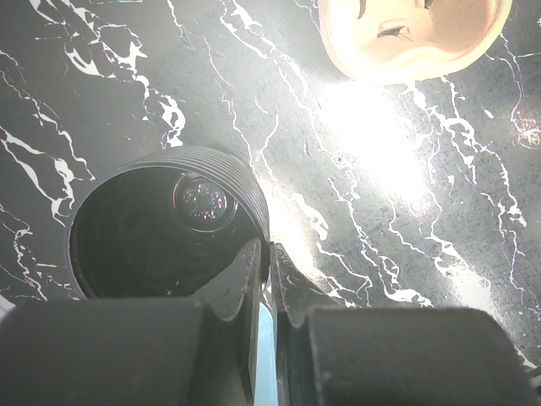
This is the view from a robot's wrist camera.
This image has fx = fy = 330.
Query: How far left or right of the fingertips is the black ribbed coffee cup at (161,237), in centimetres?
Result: Left 6.9 cm
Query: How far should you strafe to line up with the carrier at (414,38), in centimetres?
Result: Right 9.4 cm
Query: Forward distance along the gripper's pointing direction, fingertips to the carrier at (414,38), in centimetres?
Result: About 14.0 cm
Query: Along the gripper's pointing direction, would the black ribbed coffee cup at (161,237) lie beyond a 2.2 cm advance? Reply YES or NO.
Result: YES
